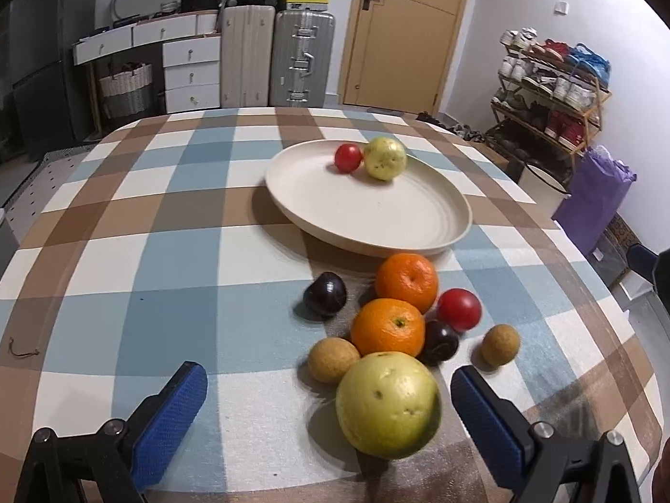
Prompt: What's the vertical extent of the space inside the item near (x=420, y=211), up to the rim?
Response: ~25 millimeters.

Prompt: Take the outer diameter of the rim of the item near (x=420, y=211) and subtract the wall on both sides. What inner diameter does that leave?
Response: ~181 millimeters.

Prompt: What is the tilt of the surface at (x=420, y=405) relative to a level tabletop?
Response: ~21°.

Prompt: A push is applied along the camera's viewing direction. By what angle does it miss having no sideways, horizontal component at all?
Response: ~49°.

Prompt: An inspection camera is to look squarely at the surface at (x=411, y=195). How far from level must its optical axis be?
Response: ~88°.

